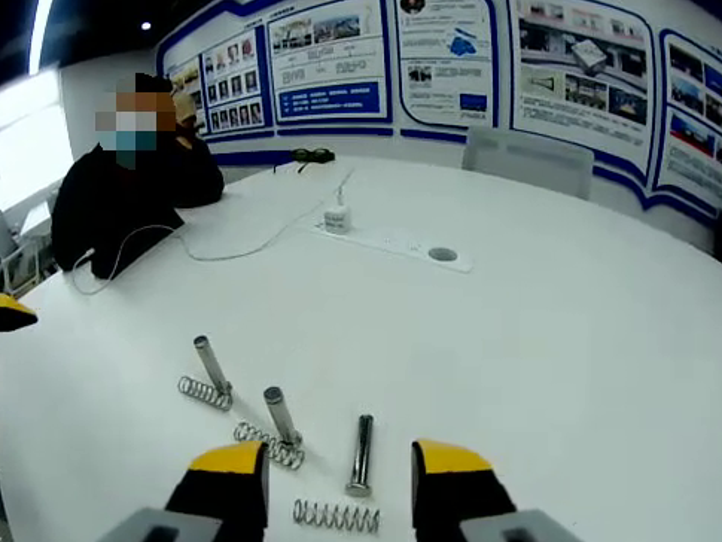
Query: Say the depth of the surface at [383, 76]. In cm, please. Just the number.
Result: 197.2
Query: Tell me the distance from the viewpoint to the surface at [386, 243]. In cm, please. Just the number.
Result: 45.8
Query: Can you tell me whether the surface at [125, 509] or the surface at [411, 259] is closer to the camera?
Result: surface at [125, 509]
